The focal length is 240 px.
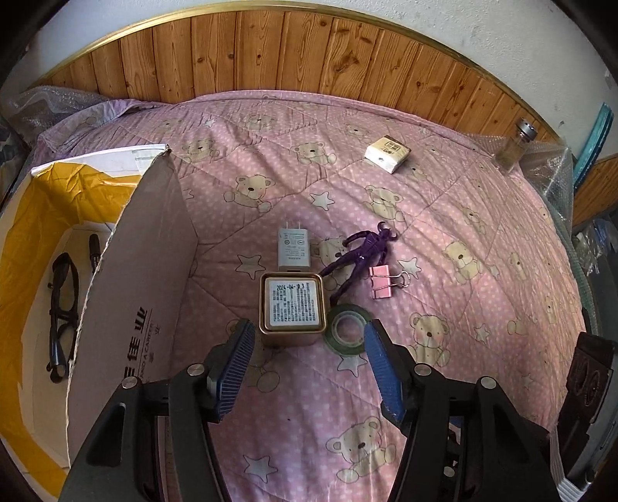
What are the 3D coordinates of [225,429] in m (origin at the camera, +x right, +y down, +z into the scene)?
(-0.069, 0.138, 0.151)

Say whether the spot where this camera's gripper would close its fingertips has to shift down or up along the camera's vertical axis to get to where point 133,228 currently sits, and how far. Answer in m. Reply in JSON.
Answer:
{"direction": "up", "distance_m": 0.053}

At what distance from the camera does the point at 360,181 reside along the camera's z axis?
31.4 centimetres

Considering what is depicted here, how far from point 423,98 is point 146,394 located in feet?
2.116

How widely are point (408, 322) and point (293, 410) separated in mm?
141

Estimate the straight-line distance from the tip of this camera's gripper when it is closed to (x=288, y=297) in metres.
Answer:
0.041

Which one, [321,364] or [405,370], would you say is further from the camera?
[321,364]

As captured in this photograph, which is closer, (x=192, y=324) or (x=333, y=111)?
(x=192, y=324)

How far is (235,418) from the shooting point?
158mm

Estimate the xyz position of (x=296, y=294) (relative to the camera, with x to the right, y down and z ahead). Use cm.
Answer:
(-0.9, 2.3, 17.0)

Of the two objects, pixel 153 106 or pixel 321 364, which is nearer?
pixel 321 364

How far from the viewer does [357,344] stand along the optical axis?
199mm

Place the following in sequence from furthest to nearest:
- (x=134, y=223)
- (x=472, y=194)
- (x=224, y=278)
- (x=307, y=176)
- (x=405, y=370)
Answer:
(x=472, y=194) > (x=307, y=176) > (x=224, y=278) > (x=134, y=223) > (x=405, y=370)

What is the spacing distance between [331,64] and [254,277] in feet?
1.475

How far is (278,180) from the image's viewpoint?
0.946 feet

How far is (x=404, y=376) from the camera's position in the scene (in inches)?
2.85

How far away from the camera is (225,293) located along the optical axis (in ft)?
0.691

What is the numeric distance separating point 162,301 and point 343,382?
0.530 feet

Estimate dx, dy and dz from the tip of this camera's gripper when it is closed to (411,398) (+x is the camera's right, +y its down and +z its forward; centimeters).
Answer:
(3.5, 1.1, -6.6)

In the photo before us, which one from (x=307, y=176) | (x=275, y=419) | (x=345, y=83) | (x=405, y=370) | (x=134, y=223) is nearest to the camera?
(x=405, y=370)

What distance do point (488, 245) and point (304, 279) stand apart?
320 millimetres

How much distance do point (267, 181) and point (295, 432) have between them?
270mm

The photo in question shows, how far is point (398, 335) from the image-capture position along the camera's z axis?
8.39 inches

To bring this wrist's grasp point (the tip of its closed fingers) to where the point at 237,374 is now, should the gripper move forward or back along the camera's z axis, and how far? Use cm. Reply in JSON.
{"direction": "back", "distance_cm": 4.5}

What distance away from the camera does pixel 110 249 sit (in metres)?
0.086

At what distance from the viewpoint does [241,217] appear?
0.835ft

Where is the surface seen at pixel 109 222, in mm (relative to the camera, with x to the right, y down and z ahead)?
(-234, -46, 202)
